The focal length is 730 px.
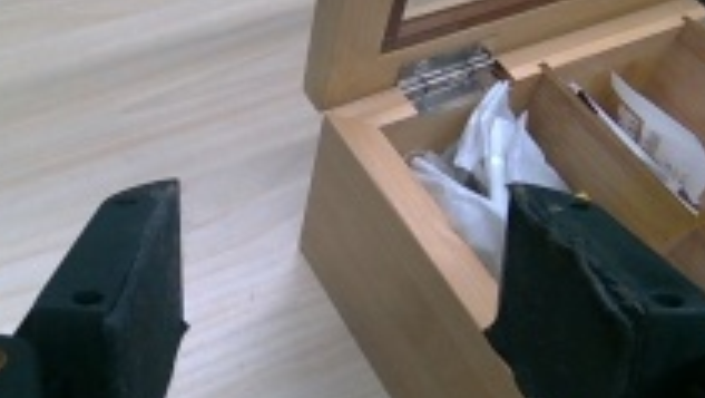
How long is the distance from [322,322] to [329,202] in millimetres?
48

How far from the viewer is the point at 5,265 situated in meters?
0.253

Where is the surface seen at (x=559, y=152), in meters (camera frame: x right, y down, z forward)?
(0.068, -0.015, 0.248)

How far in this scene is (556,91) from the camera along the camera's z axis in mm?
246

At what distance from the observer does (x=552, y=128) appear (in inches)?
9.80

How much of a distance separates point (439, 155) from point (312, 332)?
7.7 centimetres

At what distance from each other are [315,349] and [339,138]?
8.0 centimetres

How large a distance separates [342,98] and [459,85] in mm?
41

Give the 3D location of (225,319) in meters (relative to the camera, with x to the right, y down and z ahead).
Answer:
(-0.046, 0.043, 0.255)

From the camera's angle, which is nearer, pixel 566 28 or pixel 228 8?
pixel 566 28

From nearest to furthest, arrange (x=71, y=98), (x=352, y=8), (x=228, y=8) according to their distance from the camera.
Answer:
1. (x=352, y=8)
2. (x=71, y=98)
3. (x=228, y=8)

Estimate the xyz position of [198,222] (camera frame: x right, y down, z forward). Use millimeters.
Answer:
(-60, 9, 279)

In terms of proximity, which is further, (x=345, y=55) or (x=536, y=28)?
(x=536, y=28)

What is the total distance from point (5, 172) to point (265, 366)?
0.433 feet

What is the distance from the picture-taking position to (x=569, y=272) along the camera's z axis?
3.40 inches

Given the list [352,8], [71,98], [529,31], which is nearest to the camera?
[352,8]

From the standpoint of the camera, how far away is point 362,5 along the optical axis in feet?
0.687

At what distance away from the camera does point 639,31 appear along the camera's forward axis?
272mm

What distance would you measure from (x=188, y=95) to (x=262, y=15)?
6.8 centimetres

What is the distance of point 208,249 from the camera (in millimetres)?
272

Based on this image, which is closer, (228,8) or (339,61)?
(339,61)

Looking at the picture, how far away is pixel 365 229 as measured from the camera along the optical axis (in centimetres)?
22.2

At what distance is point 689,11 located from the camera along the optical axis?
284 millimetres
